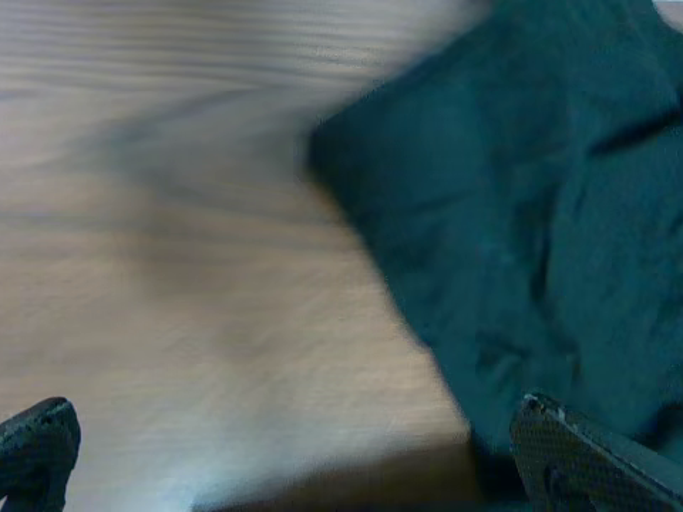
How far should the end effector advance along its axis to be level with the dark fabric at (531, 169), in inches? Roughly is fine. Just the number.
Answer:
7
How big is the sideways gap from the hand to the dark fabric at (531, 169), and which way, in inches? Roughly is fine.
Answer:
5 right
